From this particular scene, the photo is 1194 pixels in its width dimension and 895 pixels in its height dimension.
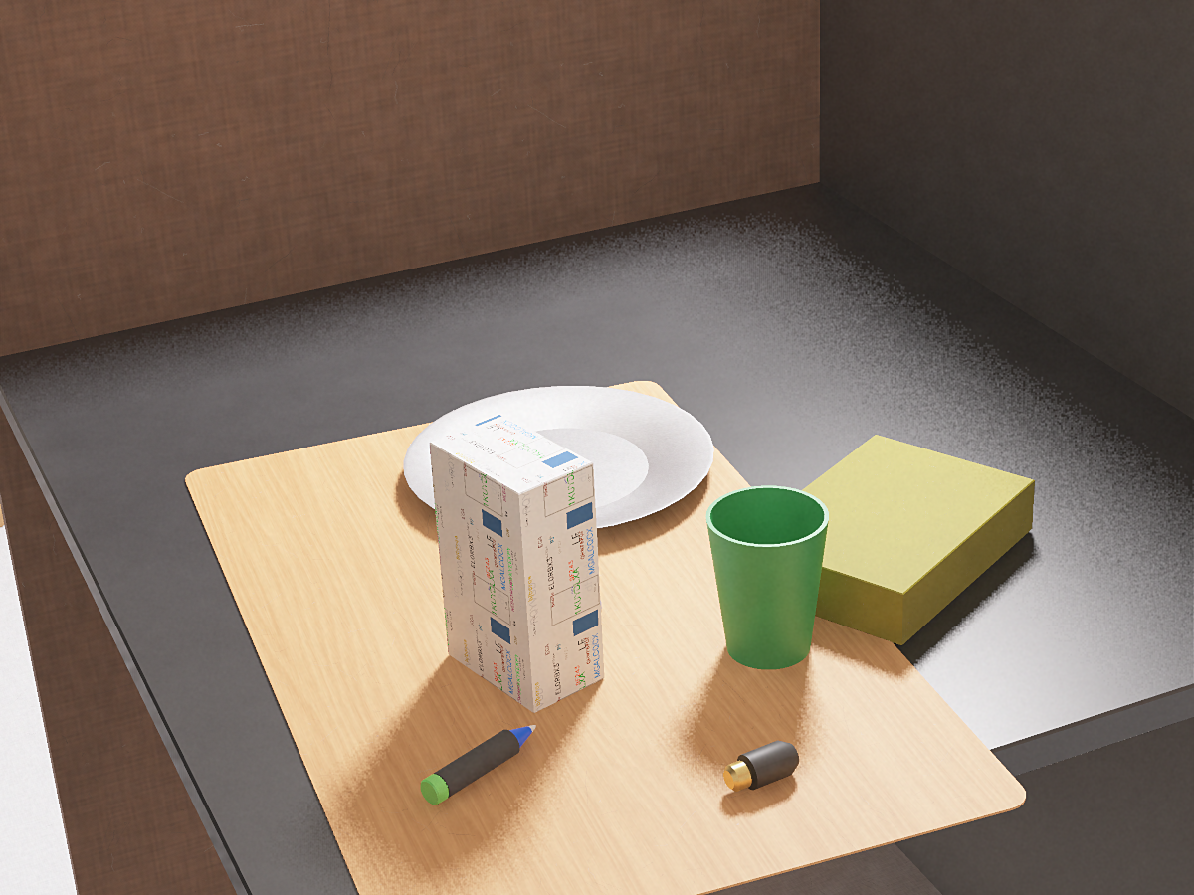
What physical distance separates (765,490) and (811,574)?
0.247ft

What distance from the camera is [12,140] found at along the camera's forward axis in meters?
1.950

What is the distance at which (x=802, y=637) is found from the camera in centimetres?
151.1

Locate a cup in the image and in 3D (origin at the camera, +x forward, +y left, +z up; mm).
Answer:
(767, 576), at (1469, -113, -86)

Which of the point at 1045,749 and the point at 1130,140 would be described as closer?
the point at 1045,749

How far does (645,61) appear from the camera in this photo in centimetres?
217.8

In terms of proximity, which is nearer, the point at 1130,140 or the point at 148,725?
the point at 1130,140

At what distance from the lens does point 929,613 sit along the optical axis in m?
1.556

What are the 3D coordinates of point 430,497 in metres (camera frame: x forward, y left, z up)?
(1.719, 0.130, -0.039)

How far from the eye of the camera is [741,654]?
1.517 m

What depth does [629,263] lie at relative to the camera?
2155 mm

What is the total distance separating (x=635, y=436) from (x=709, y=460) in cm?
9.1

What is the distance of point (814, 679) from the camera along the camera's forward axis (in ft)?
4.929

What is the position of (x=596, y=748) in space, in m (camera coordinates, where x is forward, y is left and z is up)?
(1.444, 0.000, -0.197)

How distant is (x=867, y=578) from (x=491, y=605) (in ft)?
0.868

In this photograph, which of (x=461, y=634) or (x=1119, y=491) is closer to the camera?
(x=461, y=634)

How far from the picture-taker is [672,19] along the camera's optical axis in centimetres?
217.1

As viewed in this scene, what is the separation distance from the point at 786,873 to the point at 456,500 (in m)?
1.155
